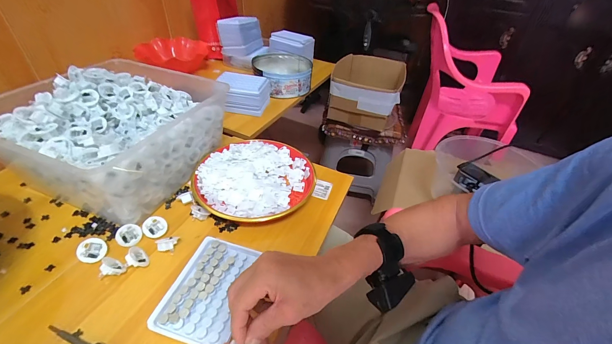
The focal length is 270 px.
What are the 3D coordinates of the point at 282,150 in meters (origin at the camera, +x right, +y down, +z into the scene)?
(-0.049, -0.045, 0.570)

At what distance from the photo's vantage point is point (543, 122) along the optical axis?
1.19 metres

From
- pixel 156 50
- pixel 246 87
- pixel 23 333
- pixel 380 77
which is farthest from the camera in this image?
pixel 380 77

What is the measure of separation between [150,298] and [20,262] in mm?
182

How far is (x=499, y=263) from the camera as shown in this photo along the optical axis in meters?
0.41

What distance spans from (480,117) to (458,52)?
0.29 meters

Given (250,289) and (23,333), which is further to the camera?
(23,333)

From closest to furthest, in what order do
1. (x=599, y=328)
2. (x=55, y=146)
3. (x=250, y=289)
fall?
(x=599, y=328) < (x=250, y=289) < (x=55, y=146)

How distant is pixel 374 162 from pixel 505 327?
0.78m

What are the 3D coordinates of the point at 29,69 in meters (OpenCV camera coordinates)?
(-0.625, -0.233, 0.622)

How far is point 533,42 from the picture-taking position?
3.221 ft

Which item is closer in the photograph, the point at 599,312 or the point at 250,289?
the point at 599,312

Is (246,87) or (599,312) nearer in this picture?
(599,312)

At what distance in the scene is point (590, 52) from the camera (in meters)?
0.97

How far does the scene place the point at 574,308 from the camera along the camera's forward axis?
207 mm

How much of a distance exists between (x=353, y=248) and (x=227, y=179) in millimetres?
271

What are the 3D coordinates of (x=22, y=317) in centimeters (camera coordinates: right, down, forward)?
(-32.8, 16.8, 31.8)

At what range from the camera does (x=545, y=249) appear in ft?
0.85

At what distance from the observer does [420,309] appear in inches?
15.21

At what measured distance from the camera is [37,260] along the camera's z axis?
0.37 meters

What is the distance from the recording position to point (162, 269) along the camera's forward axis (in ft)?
1.27

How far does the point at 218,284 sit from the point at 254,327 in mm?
101

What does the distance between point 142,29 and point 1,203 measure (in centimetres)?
62.3
